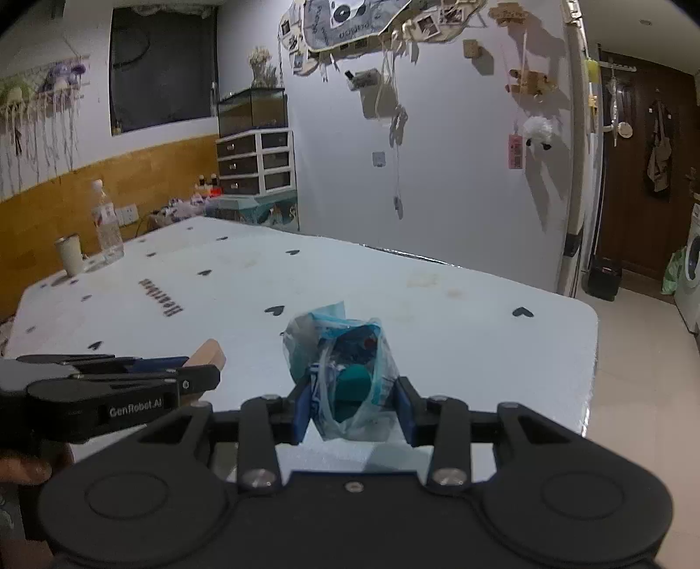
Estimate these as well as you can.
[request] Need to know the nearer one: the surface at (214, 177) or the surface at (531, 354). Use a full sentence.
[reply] Of the surface at (531, 354) and the surface at (214, 177), the one nearer the lens is the surface at (531, 354).
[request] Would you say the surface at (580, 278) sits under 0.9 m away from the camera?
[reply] no
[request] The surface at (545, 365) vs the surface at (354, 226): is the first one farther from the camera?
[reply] no
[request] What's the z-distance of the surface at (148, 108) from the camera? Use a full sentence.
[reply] The distance between the lens and the surface at (148, 108) is 1.20 m.
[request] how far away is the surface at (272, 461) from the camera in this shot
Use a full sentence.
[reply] The surface at (272, 461) is at a depth of 0.06 m.
